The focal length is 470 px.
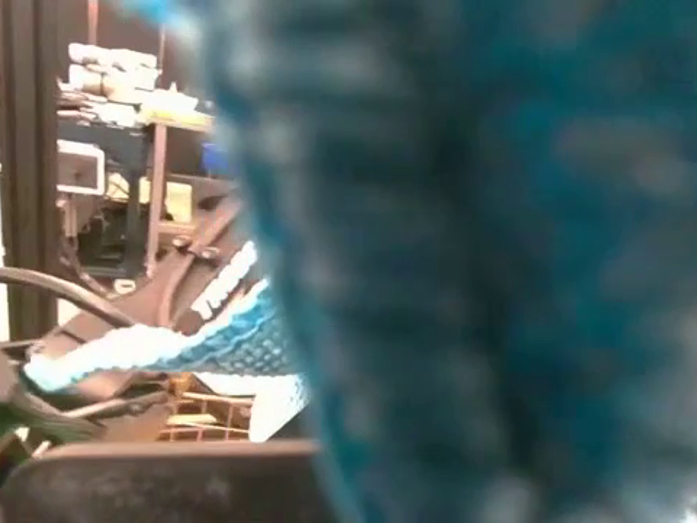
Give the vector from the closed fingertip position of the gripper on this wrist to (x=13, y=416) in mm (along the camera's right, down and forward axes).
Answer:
(-151, 43, 86)

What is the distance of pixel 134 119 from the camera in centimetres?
217.9

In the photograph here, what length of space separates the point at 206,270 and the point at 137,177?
2.289 metres

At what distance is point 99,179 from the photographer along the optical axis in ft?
7.066

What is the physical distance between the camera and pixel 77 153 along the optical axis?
6.830ft

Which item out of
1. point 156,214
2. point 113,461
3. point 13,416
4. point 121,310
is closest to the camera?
point 113,461

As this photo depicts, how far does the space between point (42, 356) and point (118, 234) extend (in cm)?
244.9

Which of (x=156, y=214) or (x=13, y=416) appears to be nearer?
(x=13, y=416)

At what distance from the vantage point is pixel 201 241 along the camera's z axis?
0.973 ft

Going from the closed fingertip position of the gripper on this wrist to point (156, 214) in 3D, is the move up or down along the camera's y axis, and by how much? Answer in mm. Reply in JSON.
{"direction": "up", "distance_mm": 256}

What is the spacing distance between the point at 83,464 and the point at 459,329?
3.7 centimetres

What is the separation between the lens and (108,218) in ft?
7.968

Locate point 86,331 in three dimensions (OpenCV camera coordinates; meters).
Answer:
(-0.135, 0.036, 0.248)

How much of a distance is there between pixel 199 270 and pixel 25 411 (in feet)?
0.380

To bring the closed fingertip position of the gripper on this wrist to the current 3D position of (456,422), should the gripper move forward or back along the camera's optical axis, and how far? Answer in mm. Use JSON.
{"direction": "back", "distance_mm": 56}

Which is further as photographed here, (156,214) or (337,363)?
(156,214)

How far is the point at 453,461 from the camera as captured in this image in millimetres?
53

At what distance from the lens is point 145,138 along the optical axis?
7.298 ft

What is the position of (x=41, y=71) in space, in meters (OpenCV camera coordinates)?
(-0.270, -0.167, 0.426)

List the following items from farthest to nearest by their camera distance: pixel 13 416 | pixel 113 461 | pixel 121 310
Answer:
pixel 121 310 → pixel 13 416 → pixel 113 461

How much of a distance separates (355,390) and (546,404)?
0.070ft

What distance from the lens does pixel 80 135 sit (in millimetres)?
2146

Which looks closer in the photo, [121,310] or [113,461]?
[113,461]

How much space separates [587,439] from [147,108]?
241.8 centimetres

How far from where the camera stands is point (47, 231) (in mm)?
459

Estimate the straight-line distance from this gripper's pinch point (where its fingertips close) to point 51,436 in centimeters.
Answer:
18.0

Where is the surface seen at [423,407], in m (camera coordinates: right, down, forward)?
(0.009, 0.017, 0.053)
